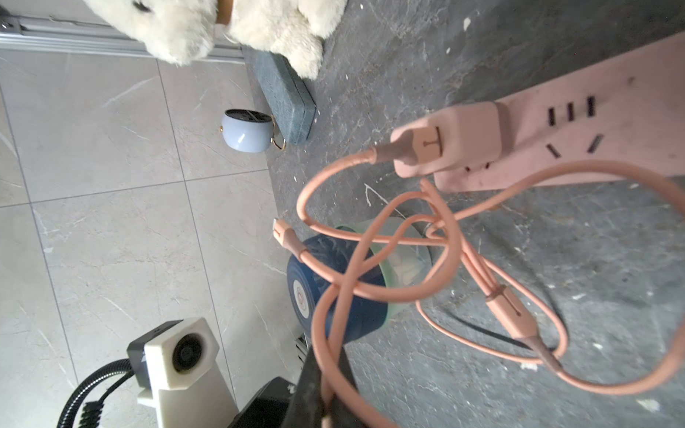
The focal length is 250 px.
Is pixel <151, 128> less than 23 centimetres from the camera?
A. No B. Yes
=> A. No
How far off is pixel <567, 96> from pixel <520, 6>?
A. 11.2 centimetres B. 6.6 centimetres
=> B. 6.6 centimetres
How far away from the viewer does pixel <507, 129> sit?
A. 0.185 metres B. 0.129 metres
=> B. 0.129 metres
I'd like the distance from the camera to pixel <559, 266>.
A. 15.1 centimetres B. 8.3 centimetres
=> A. 15.1 centimetres
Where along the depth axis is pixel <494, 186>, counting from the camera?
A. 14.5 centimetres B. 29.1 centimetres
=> A. 14.5 centimetres
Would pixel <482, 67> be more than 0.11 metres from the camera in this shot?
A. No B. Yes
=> B. Yes
